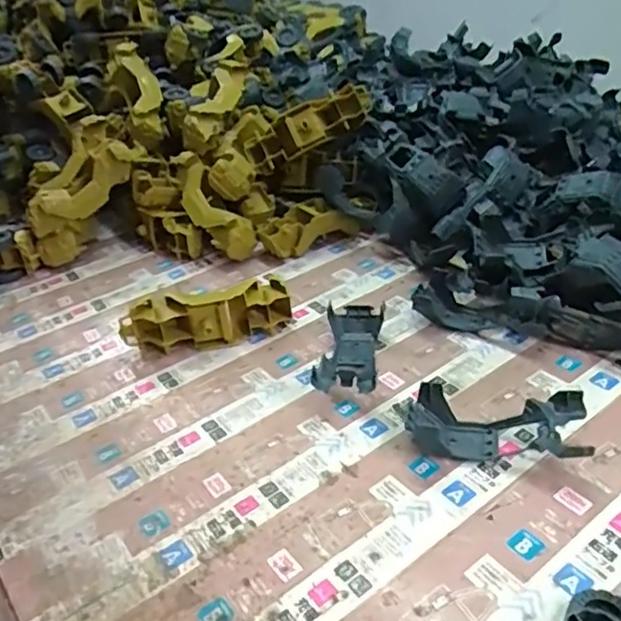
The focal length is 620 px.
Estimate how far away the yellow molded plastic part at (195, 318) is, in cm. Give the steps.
Endpoints: (119, 331), (291, 303)
Real size: about 18.3 cm
Size in the image = sqrt((291 - 119)^2 + (331 - 303)^2) = 174 px
Depth = focal length * real size / size in the image = 620 * 18.3 / 174 = 65.2 cm
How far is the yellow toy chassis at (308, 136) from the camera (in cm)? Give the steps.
Endpoints: (249, 158), (369, 93)
Real size: about 18.1 cm
Size in the image = sqrt((369 - 249)^2 + (158 - 93)^2) = 136 px
Depth = focal length * real size / size in the image = 620 * 18.1 / 136 = 82.5 cm
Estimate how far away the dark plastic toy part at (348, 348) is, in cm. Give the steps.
Endpoints: (360, 304), (360, 392)
Real size: about 8.5 cm
Size in the image = 392 - 304 = 88 px
Depth = focal length * real size / size in the image = 620 * 8.5 / 88 = 59.9 cm
